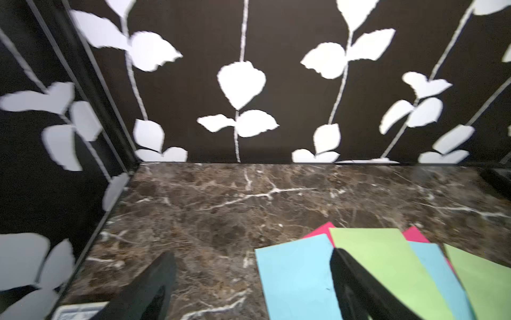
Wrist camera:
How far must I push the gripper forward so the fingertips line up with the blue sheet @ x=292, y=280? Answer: 12 centimeters
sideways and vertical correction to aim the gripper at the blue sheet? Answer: Right: 7 centimeters; down: 22 centimeters
